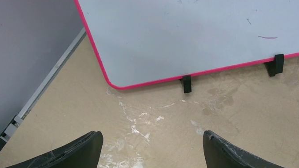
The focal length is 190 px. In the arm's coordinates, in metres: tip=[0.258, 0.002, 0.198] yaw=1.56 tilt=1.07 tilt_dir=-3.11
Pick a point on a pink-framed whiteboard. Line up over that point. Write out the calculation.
Pink-framed whiteboard: at (201, 35)
Spot straight below the gripper: (165, 143)
Offset right in the picture: about 0.059 m
Offset up in the picture: about 0.155 m
Picture right, in the arm's axes = (cos(yaw), sin(yaw)) = (cos(1.56), sin(1.56)) = (0.011, 1.000)
Picture up, in the arm's axes = (-sin(yaw), cos(yaw)) = (-1.000, 0.011)
Move = offset right * picture right + offset up * picture up = 0.059 * (0.011, 1.000) + 0.155 * (-1.000, 0.011) = (-0.154, 0.061) m
Goal = tip + move = (0.258, 0.002) + (-0.154, 0.061) = (0.104, 0.063) m
Distance to move = sqrt((-0.154)^2 + 0.061^2) = 0.166 m
Lined up already (within 0.02 m)? 0.166 >= 0.02, so no
